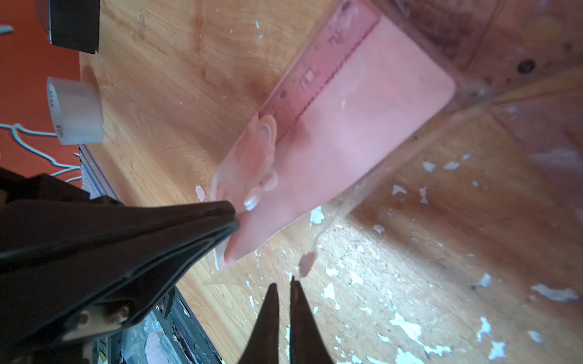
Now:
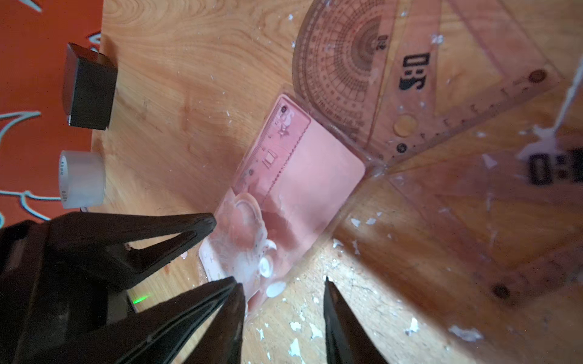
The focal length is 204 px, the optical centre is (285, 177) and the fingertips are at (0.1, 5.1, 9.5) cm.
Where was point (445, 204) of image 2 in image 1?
[577, 145]
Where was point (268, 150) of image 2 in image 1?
[310, 66]
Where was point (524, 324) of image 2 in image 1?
out of view
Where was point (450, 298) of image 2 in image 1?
[546, 257]
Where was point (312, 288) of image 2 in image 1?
[358, 237]
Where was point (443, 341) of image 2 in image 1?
[520, 298]
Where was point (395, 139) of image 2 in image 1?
[519, 53]
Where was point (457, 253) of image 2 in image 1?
[575, 206]
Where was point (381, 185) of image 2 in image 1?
[478, 120]
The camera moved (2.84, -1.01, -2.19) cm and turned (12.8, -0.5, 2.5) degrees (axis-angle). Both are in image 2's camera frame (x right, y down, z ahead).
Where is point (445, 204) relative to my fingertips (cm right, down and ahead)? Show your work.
Match in image 1: (577, 145)
Lens distortion: small
Without the rotation = (577, 145) rotated by (-12.8, 0.5, -2.5) degrees = (577, 178)
Shift in x = 577 - 445 = 132 px
Pixels from centre = 577 - 285 = 292 px
Depth = (focal length · move right - pixels from centre · move ahead) / shift = (204 · 2.84 - 292 · (-2.19)) / 132 = (579.36 - (-639.48)) / 132 = 1218.84 / 132 = 9.2 cm
Right of the camera = (x - centre x) · depth / focal length = (445 - 285) · 9.2 / 204 = 7.2 cm
Down from the camera = (y - centre y) · depth / focal length = (204 - 177) · 9.2 / 204 = 1.2 cm
From the fingertips = (right, down, depth) - fingertips = (7.2, 1.2, 9.2) - (0.1, 5.1, 9.5) = (7.1, -3.9, -0.3) cm
Between the fingers? no
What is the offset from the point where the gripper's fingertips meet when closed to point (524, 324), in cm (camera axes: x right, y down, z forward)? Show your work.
Match in image 1: out of view, so can't triangulate
Depth by eye ≈ 8.0 cm
Right of the camera ≈ 9.4 cm
Down from the camera ≈ 5.3 cm
From the fingertips = (right, down, depth) - fingertips = (9.4, 5.3, 8.0) - (0.1, 5.1, 9.5) = (9.3, 0.2, -1.5) cm
Between the fingers? no
